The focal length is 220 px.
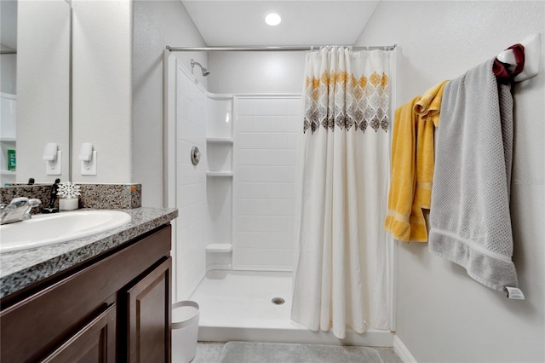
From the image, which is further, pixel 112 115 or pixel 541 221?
pixel 112 115

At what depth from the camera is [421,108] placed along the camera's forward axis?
3.44 ft

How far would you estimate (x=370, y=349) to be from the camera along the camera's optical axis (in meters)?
1.41

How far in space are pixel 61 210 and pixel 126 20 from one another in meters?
0.97

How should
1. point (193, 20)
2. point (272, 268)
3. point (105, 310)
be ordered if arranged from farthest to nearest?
1. point (272, 268)
2. point (193, 20)
3. point (105, 310)

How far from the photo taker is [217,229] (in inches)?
93.7

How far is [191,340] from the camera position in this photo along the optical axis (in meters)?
1.25

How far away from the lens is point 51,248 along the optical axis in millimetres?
488

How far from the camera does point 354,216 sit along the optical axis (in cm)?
140

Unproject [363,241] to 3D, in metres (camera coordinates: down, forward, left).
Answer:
(0.40, 1.46, -0.60)

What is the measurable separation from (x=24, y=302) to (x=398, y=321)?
5.68 feet

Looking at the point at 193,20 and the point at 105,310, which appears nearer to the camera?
the point at 105,310

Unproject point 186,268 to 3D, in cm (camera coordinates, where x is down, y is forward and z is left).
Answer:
(70, 176, 69)

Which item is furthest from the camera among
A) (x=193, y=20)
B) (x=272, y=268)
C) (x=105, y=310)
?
(x=272, y=268)

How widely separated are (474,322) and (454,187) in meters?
0.54

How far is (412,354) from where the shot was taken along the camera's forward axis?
1.26 m

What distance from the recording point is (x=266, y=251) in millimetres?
2316

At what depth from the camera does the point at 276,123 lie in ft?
7.50

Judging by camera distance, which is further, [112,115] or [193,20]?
[193,20]

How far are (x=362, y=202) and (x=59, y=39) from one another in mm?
1874

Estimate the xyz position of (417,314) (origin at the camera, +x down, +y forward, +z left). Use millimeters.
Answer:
(738, 1219, -804)

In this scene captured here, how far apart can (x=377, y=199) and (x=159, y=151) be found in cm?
143

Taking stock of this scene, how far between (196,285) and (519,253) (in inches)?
81.0
